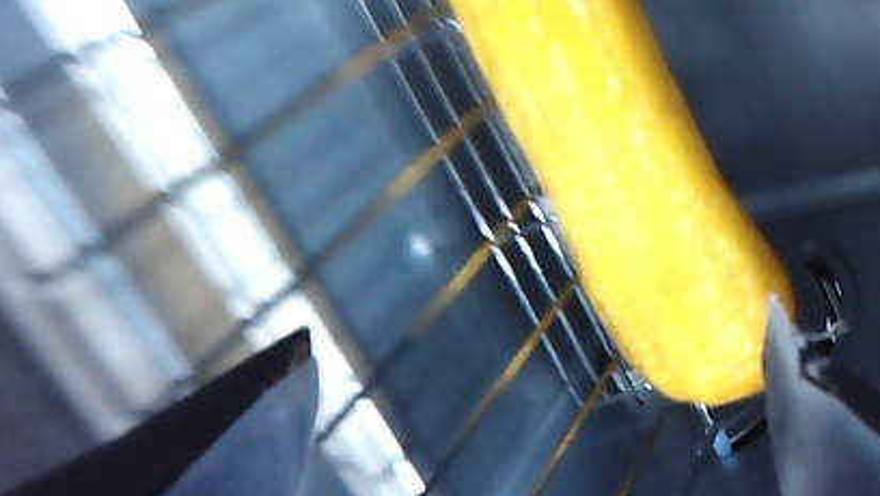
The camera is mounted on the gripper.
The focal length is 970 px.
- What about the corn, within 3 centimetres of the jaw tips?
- no
